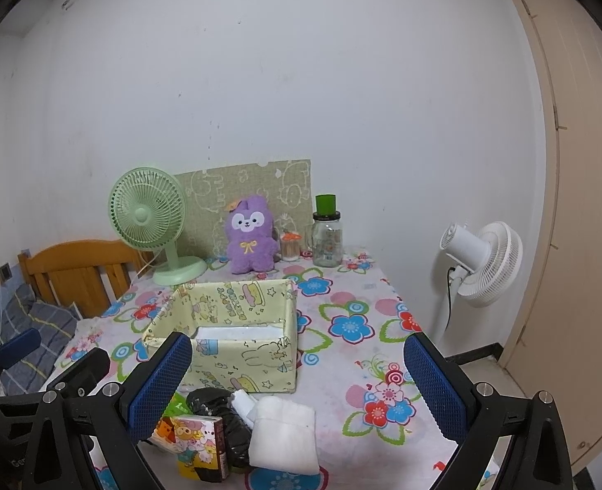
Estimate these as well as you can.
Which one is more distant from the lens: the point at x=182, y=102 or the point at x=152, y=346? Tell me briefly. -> The point at x=182, y=102 is more distant.
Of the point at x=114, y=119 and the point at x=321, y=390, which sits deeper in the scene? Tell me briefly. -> The point at x=114, y=119 sits farther back.
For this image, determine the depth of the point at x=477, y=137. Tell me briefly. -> Looks like 70.0 centimeters.
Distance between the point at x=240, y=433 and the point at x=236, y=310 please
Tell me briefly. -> I get 22.5 centimeters.
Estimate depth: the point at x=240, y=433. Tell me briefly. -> It's about 21.2 centimeters away.
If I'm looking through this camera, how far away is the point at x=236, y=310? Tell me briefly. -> Estimated at 41.3 centimeters.
